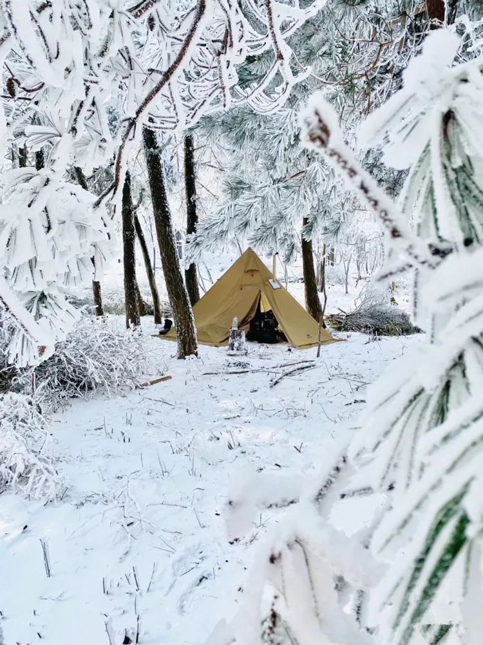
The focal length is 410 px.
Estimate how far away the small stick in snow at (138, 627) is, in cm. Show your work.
Edges: (139, 614), (137, 644)
Actual span ≈ 11.7 cm
Span in pixels = sqrt((139 - 137)^2 + (644 - 614)^2) = 30 px
Depth = focal length * actual span / span in pixels = 410 * 11.7 / 30 = 159.9 cm
